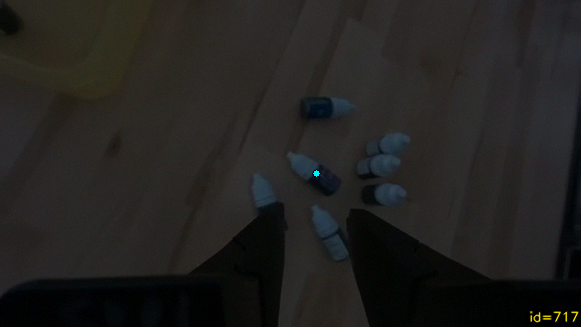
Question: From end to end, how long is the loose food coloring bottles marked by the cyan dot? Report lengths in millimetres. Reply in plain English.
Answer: It's 49 millimetres long.

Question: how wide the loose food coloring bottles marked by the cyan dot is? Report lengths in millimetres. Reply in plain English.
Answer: Looks like 19 millimetres.

